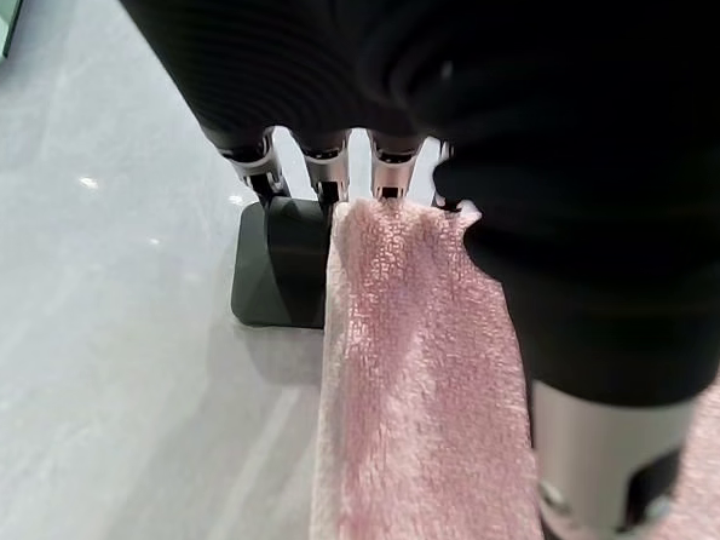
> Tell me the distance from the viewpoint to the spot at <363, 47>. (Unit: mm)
Roughly 59 mm
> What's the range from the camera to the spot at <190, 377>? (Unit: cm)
Roughly 19.9 cm
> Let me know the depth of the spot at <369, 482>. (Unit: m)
Roughly 0.164 m
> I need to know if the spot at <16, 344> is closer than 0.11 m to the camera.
No
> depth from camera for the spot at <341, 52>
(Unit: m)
Roughly 0.063 m
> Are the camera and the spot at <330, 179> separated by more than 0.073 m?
Yes
